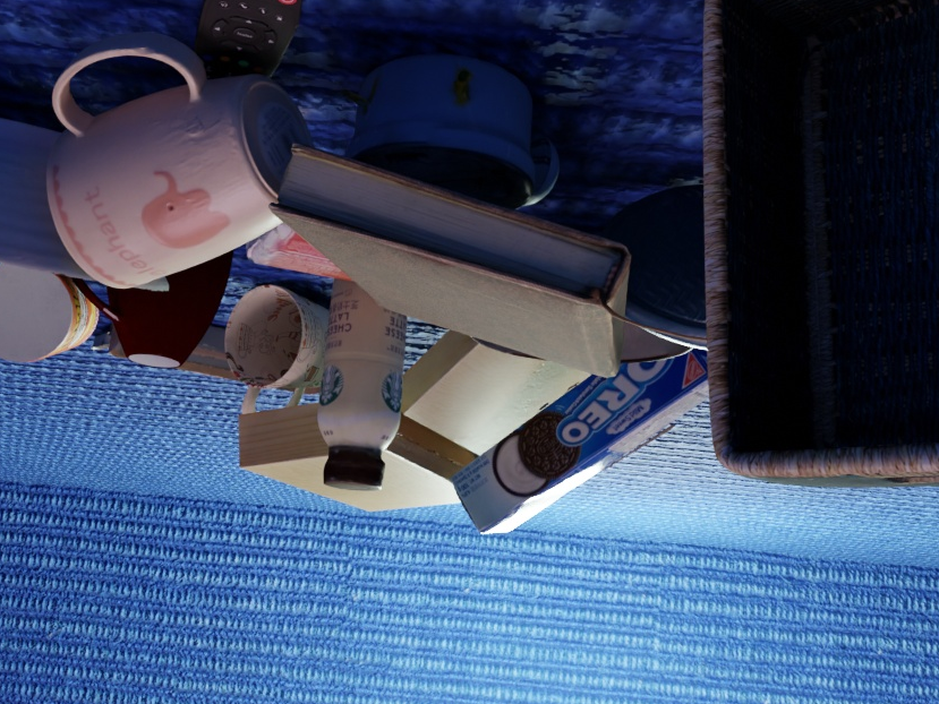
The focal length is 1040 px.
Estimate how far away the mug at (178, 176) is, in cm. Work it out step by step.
Opposite edges: (55, 144), (311, 144)
Physical size ≈ 11.7 cm
Apparent size = 311 - 55 = 256 px
Distance from the camera = focal length × physical size / apparent size = 1040 × 11.7 / 256 = 47.5 cm
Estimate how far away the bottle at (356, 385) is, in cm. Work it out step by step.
Opposite edges: (360, 286), (337, 488)
Physical size ≈ 13.8 cm
Apparent size = √((360 - 337)² + (488 - 286)²) = 203 px
Distance from the camera = focal length × physical size / apparent size = 1040 × 13.8 / 203 = 70.7 cm
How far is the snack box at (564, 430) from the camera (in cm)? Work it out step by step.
Opposite edges: (464, 509), (705, 353)
Physical size ≈ 23.0 cm
Apparent size = √((705 - 464)² + (509 - 353)²) = 287 px
Distance from the camera = focal length × physical size / apparent size = 1040 × 23.0 / 287 = 83.3 cm
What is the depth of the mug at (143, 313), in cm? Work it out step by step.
Opposite edges: (76, 283), (232, 255)
Physical size ≈ 10.8 cm
Apparent size = √((232 - 76)² + (283 - 255)²) = 158 px
Distance from the camera = focal length × physical size / apparent size = 1040 × 10.8 / 158 = 71.1 cm
